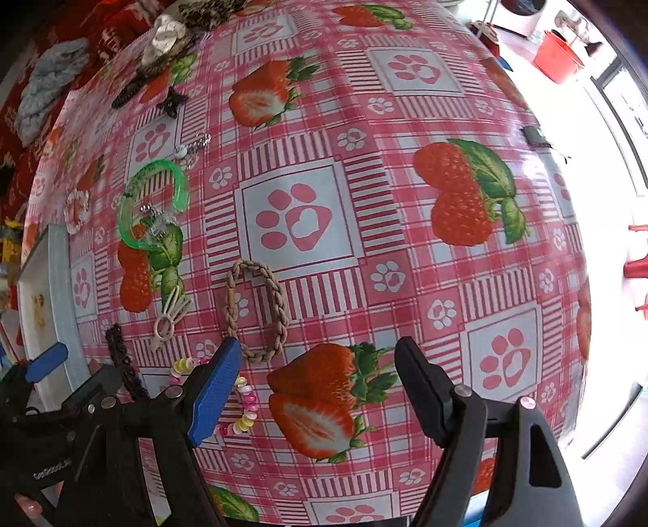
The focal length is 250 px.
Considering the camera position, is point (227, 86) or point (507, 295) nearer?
point (507, 295)

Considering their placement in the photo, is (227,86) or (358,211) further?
(227,86)

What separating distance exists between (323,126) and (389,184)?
2.55 inches

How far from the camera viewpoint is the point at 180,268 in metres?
0.165

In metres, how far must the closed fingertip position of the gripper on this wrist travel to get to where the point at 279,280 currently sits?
0.048

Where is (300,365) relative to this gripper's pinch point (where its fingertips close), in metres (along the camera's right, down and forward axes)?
(-0.012, 0.018, 0.019)

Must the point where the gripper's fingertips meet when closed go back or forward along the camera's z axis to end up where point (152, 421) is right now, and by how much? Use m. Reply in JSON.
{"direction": "back", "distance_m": 0.075}

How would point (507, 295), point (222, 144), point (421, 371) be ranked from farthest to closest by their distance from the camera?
point (222, 144) > point (507, 295) > point (421, 371)

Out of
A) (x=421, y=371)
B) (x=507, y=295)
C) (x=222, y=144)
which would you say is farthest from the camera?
(x=222, y=144)

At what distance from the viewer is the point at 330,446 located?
14.1 centimetres

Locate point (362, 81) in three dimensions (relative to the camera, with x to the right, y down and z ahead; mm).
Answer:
(36, -157, 154)

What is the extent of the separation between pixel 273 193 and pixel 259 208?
14 mm

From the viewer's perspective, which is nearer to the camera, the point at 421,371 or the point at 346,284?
the point at 421,371

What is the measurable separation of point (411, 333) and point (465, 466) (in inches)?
4.16

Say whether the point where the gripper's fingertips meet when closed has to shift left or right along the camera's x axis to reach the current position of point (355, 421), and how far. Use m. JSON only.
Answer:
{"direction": "right", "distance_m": 0.023}

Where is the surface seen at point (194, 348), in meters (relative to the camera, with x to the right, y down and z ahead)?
(-0.090, 0.052, 0.160)

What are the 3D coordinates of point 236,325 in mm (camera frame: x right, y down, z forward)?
(-53, 32, 155)

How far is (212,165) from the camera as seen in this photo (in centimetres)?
16.7

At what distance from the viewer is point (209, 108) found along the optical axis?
0.568 feet

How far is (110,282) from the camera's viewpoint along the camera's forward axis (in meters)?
0.177

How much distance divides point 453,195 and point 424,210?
0.084 ft

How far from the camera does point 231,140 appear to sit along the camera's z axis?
166mm

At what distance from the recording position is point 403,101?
0.490 feet

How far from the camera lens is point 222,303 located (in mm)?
158

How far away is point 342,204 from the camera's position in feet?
0.495

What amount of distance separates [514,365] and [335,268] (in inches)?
5.86

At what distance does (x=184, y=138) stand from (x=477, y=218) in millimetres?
244
